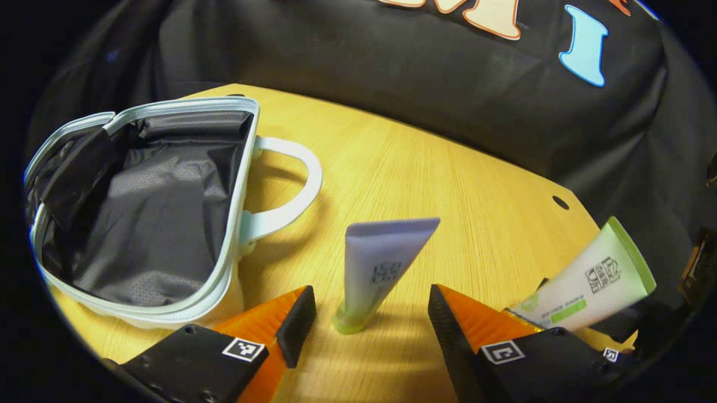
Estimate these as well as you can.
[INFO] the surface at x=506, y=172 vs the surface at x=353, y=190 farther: surface at x=506, y=172
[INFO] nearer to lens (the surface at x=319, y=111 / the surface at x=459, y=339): surface at x=459, y=339
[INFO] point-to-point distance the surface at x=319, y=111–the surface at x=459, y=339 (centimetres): 52
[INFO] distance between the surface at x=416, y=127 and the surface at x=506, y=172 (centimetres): 24
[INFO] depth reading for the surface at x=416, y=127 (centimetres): 53
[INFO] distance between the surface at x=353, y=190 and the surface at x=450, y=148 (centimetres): 30
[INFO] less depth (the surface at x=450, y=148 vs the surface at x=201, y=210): surface at x=201, y=210
